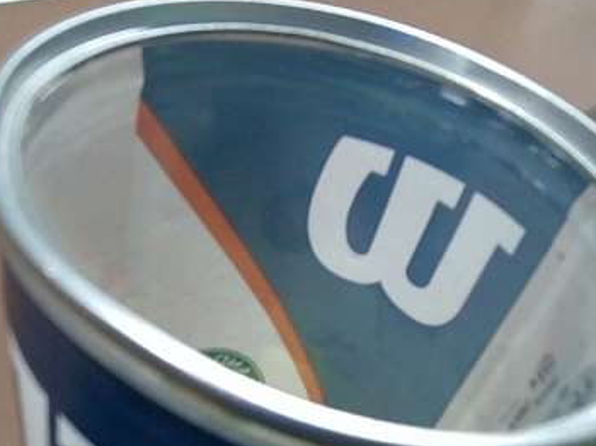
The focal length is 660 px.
Next: the point at x=356, y=155 or the point at x=128, y=356, which is closer to the camera?
[A] the point at x=356, y=155
[B] the point at x=128, y=356
B
What is the depth value of the point at x=271, y=354?
[A] 9.5 cm
[B] 16.3 cm
B
Quick one: depth of the point at x=492, y=298?
[A] 30.1 cm
[B] 6.2 cm
[C] 13.7 cm
C
distance the point at x=271, y=354 and the point at x=492, y=298
[A] 24.4 cm
[B] 50.6 cm
[C] 5.7 cm
[D] 11.7 cm
C
How far do you reckon the point at x=320, y=162 is from the point at x=87, y=288?
[A] 2.8 cm
[B] 4.8 cm
[C] 14.5 cm
[D] 8.3 cm
D
